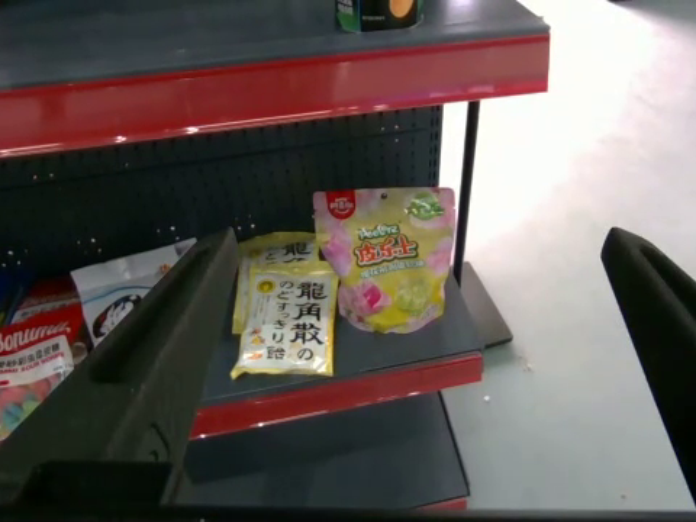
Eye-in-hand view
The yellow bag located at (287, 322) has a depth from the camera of 66.3 cm.
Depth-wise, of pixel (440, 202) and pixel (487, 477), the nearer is pixel (440, 202).
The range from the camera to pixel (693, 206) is 151.7 cm.
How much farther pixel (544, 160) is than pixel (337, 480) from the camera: 80.1 cm.
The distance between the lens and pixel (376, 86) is 32.9 cm.
